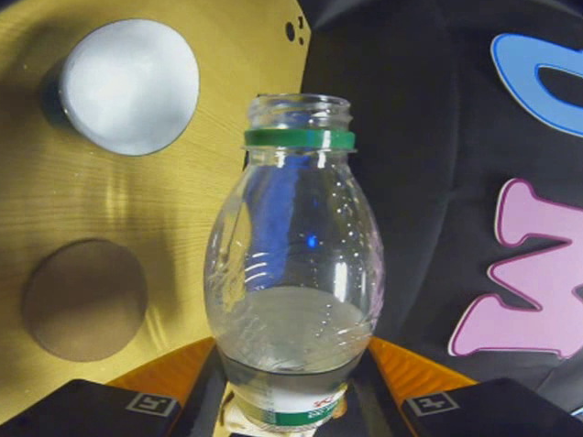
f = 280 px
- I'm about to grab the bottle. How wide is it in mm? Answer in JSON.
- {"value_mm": 64}
